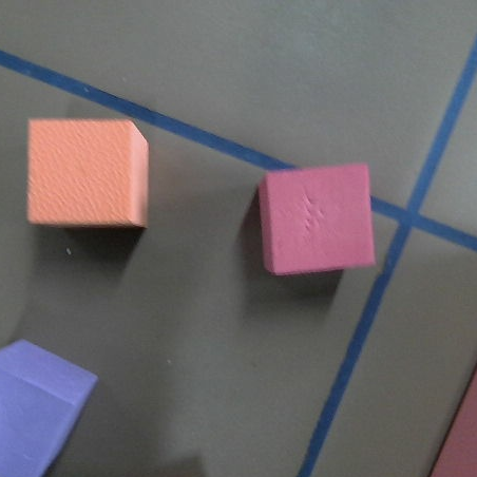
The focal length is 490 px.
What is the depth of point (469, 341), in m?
0.349
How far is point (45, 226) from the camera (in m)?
0.343
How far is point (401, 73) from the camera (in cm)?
34.4
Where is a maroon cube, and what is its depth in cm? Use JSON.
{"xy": [316, 218], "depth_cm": 28.7}
